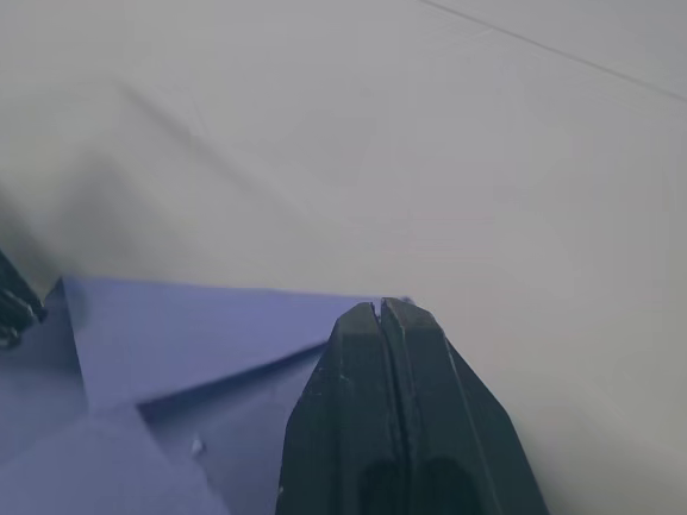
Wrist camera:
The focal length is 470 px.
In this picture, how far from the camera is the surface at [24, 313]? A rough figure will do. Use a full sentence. The surface at [24, 313] lies at roughly 10 centimeters from the camera.
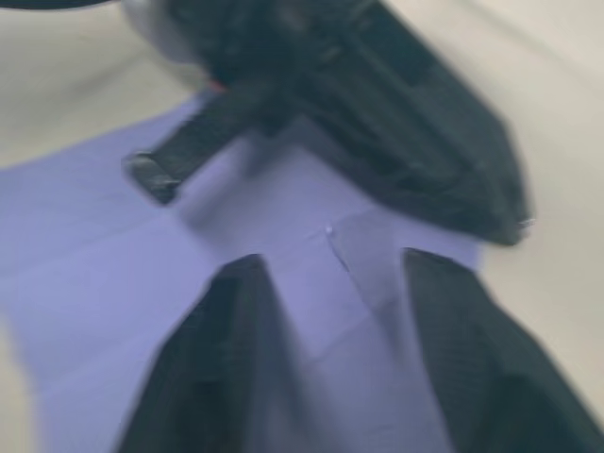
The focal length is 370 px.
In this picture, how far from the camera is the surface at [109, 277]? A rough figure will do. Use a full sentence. The surface at [109, 277] lies at roughly 10 centimeters from the camera.
